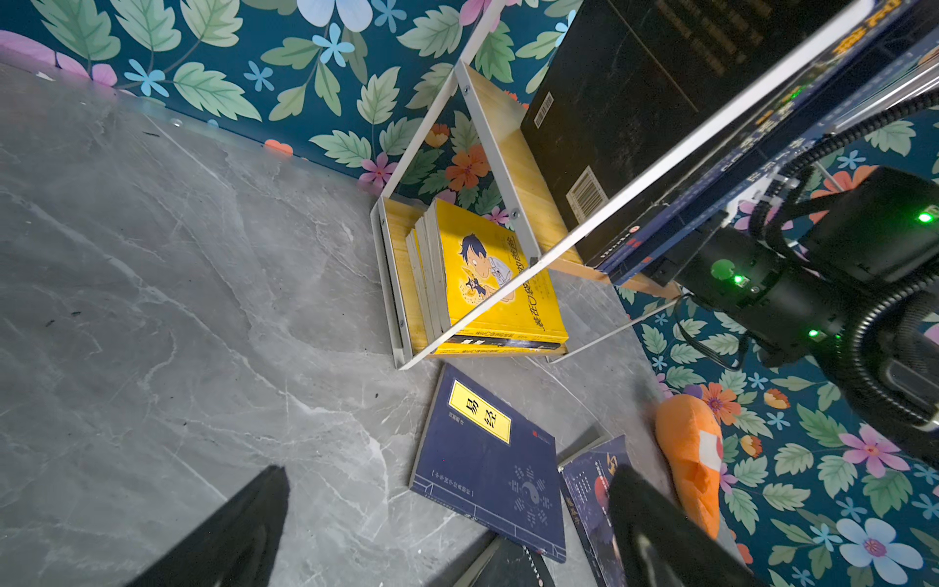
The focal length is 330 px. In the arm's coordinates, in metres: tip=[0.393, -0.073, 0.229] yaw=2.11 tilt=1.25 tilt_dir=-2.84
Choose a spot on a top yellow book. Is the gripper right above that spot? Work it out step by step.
Top yellow book: pixel (484, 258)
Going straight down, the gripper lands at: (266, 554)
Gap right in the picture ≈ 0.134 m
Gap up in the picture ≈ 0.271 m
Picture right, in the arm's axes = (cos(yaw), sin(yaw)) = (cos(2.11), sin(2.11)) = (-0.513, 0.858)
Picture up, in the arm's axes = (-sin(yaw), cos(yaw)) = (-0.858, -0.513)
Move = gap right * picture right + gap up * picture up = 0.134 * (-0.513, 0.858) + 0.271 * (-0.858, -0.513) = (-0.301, -0.024) m
Goal = tip + move = (0.393, -0.073) + (-0.301, -0.024) = (0.092, -0.097) m
Length of the move = sqrt((-0.301)^2 + (-0.024)^2) = 0.302 m
Lined up (within 0.02 m)? 0.302 >= 0.02, so no
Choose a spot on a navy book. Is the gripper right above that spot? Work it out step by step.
Navy book: pixel (484, 465)
Going straight down, the gripper lands at: (266, 554)
Gap right in the picture ≈ 0.192 m
Gap up in the picture ≈ 0.080 m
Picture right, in the arm's axes = (cos(yaw), sin(yaw)) = (cos(2.11), sin(2.11)) = (-0.513, 0.858)
Picture up, in the arm's axes = (-sin(yaw), cos(yaw)) = (-0.858, -0.513)
Move = gap right * picture right + gap up * picture up = 0.192 * (-0.513, 0.858) + 0.080 * (-0.858, -0.513) = (-0.167, 0.124) m
Goal = tip + move = (0.393, -0.073) + (-0.167, 0.124) = (0.226, 0.051) m
Length of the move = sqrt((-0.167)^2 + 0.124^2) = 0.208 m
Lined up (within 0.02 m)? 0.208 >= 0.02, so no
